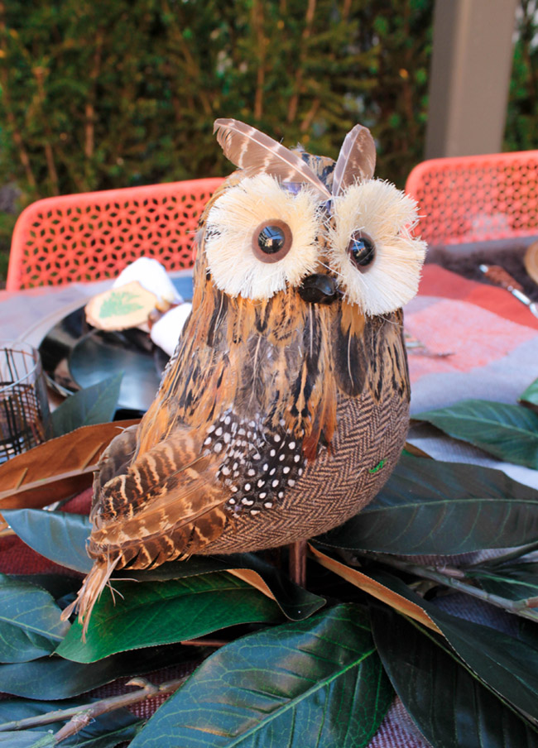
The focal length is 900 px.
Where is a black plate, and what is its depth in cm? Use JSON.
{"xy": [105, 357], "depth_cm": 84.2}
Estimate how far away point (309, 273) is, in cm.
47.5
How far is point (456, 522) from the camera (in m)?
0.604
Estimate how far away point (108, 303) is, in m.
0.885
